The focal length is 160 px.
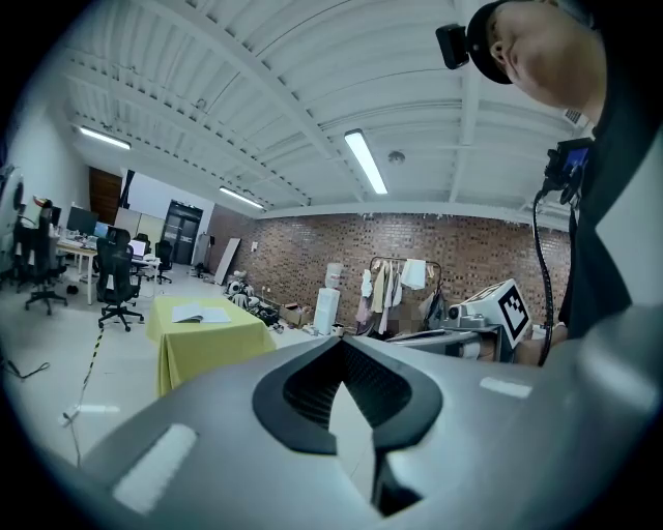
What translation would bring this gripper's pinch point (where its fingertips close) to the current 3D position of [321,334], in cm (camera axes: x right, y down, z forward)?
(-27.5, 127.7, 259.9)

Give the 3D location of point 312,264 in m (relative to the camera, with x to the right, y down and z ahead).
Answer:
(-0.532, 0.044, 3.451)

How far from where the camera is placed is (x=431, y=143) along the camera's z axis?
4.879 ft

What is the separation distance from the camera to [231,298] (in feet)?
11.01

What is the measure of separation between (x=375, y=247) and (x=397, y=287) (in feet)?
3.18

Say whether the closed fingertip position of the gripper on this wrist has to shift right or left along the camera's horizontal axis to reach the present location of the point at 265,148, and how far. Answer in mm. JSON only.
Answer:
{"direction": "left", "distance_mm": 1154}

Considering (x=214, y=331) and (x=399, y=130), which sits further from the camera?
(x=399, y=130)

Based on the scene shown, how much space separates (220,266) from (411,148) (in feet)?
20.95

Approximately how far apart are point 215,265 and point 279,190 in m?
4.69

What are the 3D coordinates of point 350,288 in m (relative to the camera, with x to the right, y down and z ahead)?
(0.276, 0.495, 2.955)

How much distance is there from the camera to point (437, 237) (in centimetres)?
233.6

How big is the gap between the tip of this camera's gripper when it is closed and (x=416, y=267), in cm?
224.4

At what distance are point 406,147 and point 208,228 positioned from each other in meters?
9.69

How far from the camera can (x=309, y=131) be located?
59.89 inches

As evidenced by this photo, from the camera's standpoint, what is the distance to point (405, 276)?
6.931 feet

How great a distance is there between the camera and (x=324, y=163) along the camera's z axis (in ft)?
7.55

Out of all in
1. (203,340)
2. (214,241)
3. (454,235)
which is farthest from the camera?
(214,241)

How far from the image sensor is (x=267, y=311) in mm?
2985

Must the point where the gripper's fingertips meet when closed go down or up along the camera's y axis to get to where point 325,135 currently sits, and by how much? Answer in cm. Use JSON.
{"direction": "up", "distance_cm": 174.9}

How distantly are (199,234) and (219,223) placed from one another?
1.73 meters

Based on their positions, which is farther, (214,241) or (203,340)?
(214,241)

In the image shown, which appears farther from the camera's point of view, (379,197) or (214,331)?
(379,197)

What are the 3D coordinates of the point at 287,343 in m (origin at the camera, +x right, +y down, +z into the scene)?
(-0.731, 1.214, 2.141)

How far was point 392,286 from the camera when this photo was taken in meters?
2.04

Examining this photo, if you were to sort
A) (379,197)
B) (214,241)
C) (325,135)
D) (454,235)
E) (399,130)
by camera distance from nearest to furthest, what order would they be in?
(399,130), (325,135), (454,235), (379,197), (214,241)

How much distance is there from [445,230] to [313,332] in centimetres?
290.0

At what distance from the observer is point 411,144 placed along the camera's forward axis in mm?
1605
